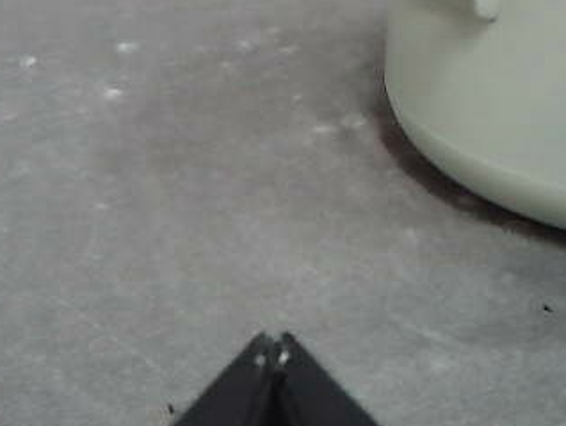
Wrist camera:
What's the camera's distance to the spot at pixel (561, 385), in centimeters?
approx. 28cm
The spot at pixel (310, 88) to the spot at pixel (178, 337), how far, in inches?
approx. 9in
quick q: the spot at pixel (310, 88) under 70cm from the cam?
yep
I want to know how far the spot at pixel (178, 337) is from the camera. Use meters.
approx. 0.31m
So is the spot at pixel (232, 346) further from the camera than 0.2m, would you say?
yep
